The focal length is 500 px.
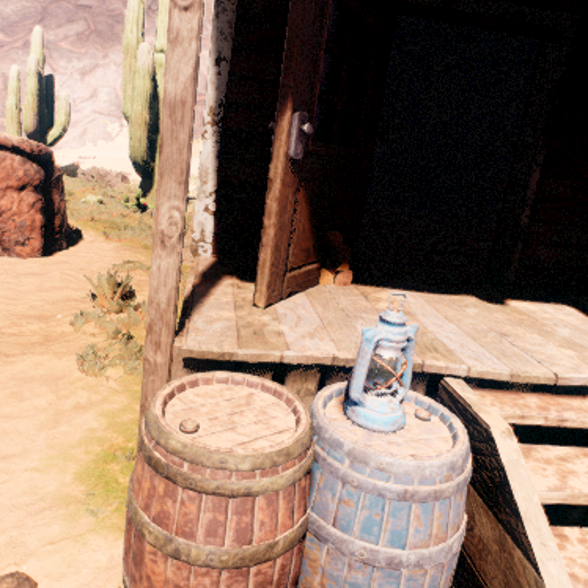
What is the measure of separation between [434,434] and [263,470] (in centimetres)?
73

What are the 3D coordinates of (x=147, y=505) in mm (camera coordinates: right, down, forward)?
(-508, 719, 1742)

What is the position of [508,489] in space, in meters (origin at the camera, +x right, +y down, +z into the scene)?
(0.86, 0.78, 2.13)

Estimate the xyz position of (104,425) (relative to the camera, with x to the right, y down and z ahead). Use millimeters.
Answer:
(-1226, 836, 3231)

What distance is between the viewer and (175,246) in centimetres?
241

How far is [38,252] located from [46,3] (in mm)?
34623

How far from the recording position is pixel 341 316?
3.20 meters

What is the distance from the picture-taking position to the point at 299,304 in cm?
332

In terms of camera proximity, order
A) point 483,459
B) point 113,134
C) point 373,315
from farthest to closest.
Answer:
1. point 113,134
2. point 373,315
3. point 483,459

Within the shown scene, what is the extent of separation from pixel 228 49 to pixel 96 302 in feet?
9.73

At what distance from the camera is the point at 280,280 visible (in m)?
3.24

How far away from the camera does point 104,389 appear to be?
366 cm

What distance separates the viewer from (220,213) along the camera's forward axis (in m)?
4.23

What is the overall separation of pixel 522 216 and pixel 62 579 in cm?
426

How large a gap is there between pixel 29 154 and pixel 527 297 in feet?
19.9

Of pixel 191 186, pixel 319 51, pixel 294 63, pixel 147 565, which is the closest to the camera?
pixel 147 565

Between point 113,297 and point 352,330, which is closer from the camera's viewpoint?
point 352,330

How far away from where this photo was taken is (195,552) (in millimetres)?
1659

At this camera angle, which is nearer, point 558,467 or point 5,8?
point 558,467

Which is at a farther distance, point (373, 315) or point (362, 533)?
point (373, 315)

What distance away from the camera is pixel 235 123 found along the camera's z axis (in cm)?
403

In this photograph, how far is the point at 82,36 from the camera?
30.7 metres

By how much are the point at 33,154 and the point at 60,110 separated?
6.39 m
